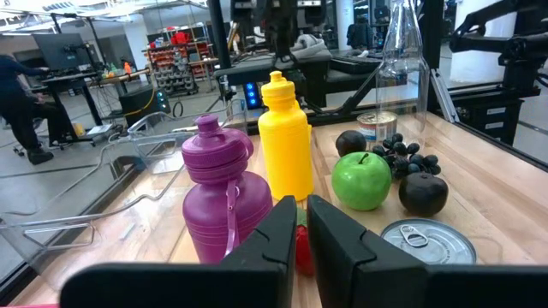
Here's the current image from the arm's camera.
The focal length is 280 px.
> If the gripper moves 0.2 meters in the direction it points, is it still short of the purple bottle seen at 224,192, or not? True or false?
False
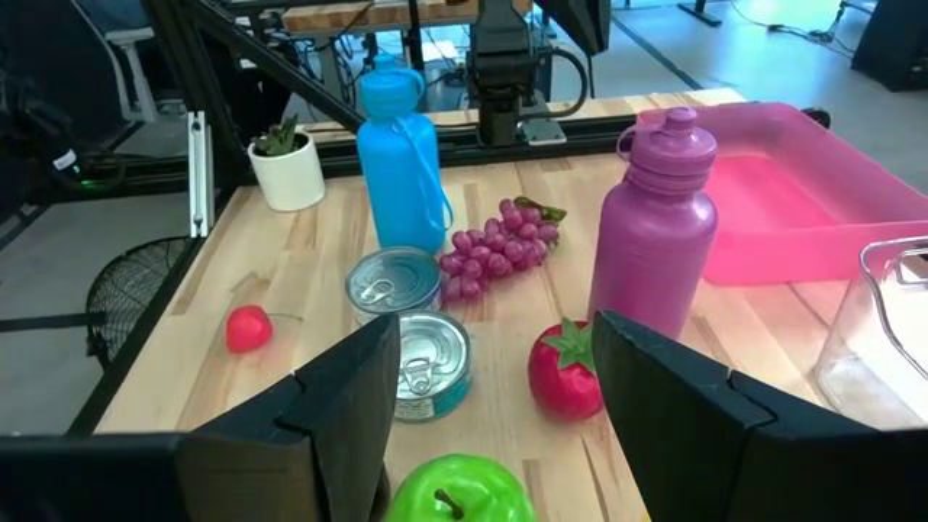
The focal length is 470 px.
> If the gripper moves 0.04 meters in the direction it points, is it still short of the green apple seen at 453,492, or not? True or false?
True
